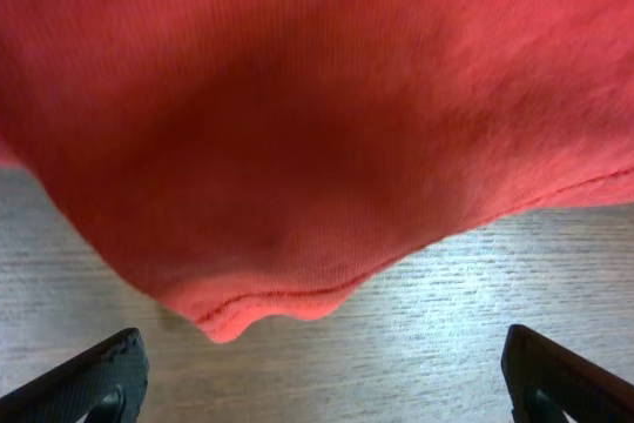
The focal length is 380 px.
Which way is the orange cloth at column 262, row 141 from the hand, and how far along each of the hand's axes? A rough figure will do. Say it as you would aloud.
thirteen millimetres left, then forty-nine millimetres up, then twelve millimetres forward
